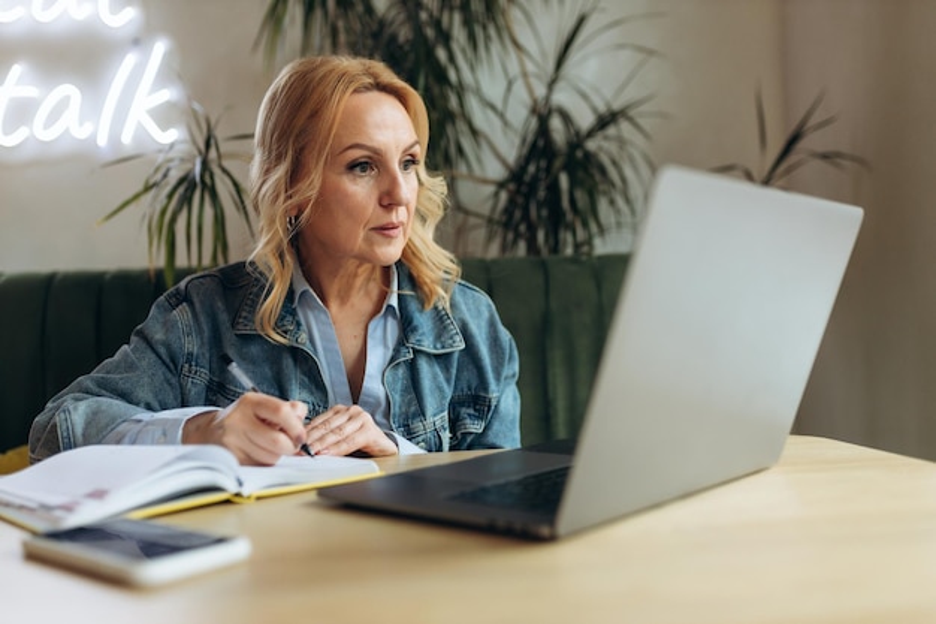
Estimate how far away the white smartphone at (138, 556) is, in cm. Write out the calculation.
Opposite edges: (31, 536), (224, 566)
Actual span parallel to the image plane ≈ 14.4 cm
Span in pixels = sqrt((224 - 31)^2 + (566 - 536)^2) = 195 px
Focal length ≈ 1070 px
Depth = focal length * actual span / span in pixels = 1070 * 14.4 / 195 = 79.0 cm
